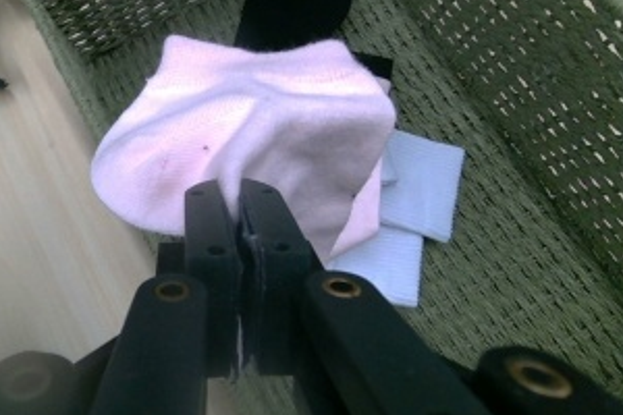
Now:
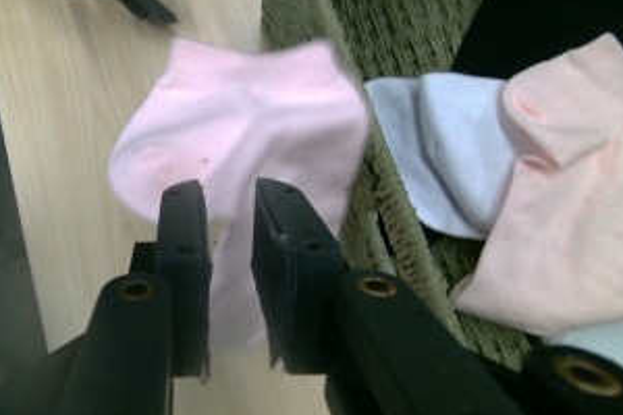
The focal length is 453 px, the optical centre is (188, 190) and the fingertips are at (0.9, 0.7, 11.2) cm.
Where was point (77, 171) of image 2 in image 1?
out of view
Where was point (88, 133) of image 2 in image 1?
out of view
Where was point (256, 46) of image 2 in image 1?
[70, 97]
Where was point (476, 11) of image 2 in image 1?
[235, 36]
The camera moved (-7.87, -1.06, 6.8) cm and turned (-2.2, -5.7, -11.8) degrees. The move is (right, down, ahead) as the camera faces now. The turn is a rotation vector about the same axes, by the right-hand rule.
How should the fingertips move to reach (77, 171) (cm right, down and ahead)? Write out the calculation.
In image 1: out of view, so can't triangulate
Depth: about 30.7 cm
Right of the camera = (x - centre x) * depth / focal length = (77 - 188) * 30.7 / 453 = -7.5 cm
Down from the camera = (y - centre y) * depth / focal length = (171 - 190) * 30.7 / 453 = -1.3 cm
From the fingertips = (right, down, depth) - fingertips = (-7.5, -1.3, 30.7) - (0.9, 0.7, 11.2) = (-8.4, -2.0, 19.5) cm
Between the fingers? no
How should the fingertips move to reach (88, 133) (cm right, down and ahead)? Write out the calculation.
In image 1: out of view, so can't triangulate
Depth: about 31.1 cm
Right of the camera = (x - centre x) * depth / focal length = (88 - 188) * 31.1 / 453 = -6.9 cm
Down from the camera = (y - centre y) * depth / focal length = (133 - 190) * 31.1 / 453 = -3.9 cm
From the fingertips = (right, down, depth) - fingertips = (-6.9, -3.9, 31.1) - (0.9, 0.7, 11.2) = (-7.8, -4.6, 19.9) cm
Between the fingers? no
